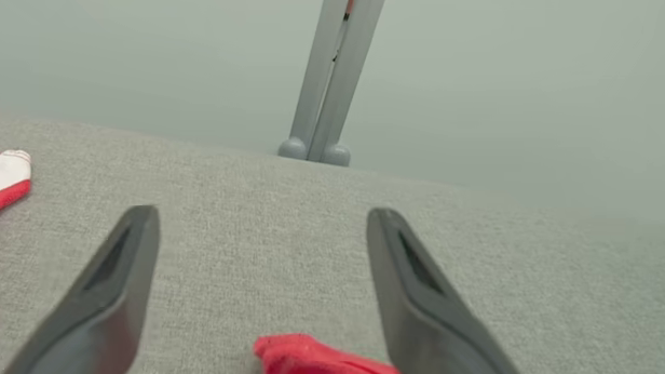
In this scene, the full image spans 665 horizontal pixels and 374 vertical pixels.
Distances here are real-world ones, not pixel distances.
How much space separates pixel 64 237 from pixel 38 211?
0.094 ft

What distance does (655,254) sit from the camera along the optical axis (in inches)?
17.78

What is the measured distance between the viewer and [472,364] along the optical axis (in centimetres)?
7.4

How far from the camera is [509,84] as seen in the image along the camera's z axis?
0.782 m

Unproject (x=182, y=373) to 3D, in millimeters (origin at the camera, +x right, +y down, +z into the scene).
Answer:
(-63, 80, 217)

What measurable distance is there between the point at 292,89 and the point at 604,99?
45.2 centimetres

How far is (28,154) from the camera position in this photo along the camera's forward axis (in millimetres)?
330

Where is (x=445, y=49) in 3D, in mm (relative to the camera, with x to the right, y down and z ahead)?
(147, -183, 737)

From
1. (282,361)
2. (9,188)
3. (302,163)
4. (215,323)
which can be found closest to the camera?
(282,361)

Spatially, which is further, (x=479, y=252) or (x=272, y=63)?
(x=272, y=63)

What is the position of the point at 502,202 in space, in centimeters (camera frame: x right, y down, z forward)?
(13.9, 1.3, 46.7)

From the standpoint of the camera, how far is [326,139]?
2.546ft

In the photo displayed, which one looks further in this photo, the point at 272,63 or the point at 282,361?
the point at 272,63

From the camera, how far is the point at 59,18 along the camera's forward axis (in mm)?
618

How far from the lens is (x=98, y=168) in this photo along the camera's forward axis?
0.337m

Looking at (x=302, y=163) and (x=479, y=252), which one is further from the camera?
(x=302, y=163)

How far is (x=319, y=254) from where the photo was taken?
31.4cm

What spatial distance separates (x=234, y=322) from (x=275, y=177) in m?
0.160

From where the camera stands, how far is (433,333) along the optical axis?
0.079 metres

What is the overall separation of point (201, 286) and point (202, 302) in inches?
0.43

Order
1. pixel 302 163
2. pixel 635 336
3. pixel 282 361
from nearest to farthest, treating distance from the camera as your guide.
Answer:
1. pixel 282 361
2. pixel 635 336
3. pixel 302 163

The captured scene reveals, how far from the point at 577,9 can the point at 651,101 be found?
0.670 feet

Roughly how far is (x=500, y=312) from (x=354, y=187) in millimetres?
145
